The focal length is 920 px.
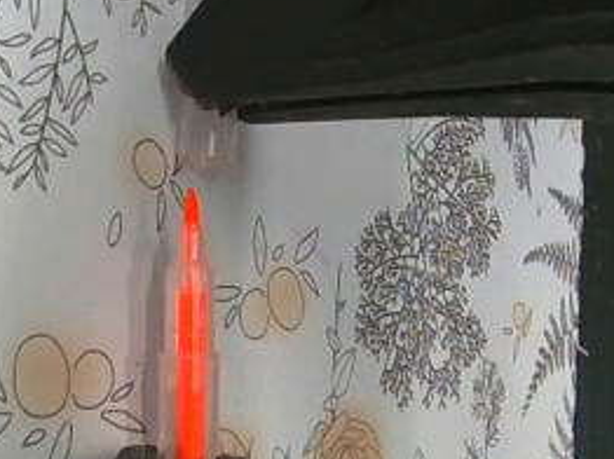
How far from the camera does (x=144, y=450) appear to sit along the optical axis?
0.143 meters

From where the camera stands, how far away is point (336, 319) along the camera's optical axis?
0.198 meters

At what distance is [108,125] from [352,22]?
4.3 centimetres

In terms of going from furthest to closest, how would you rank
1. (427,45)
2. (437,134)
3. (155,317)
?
(437,134) > (155,317) > (427,45)

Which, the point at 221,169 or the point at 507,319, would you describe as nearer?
the point at 221,169

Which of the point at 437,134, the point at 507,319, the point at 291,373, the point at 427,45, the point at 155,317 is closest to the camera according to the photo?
the point at 427,45

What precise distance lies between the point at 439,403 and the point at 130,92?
0.373 ft

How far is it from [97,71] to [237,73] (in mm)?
23

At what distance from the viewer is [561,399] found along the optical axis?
11.13 inches

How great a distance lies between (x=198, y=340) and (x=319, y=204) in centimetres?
5.5

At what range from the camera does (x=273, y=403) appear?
17.8cm

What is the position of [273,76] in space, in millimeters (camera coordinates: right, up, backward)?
(-6, 23, -148)

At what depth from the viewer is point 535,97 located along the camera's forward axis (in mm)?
136

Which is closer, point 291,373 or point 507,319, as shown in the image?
point 291,373

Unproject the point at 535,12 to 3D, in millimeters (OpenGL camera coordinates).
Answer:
(28, 26, -124)

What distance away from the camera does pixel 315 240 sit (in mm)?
195

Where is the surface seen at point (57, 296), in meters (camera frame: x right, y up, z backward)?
(-0.039, -0.010, -0.141)

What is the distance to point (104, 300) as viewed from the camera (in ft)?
0.487

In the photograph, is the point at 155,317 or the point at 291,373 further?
the point at 291,373

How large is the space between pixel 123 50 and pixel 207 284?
42mm

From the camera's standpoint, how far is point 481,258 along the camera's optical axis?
251 millimetres

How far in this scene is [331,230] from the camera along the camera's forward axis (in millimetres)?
199
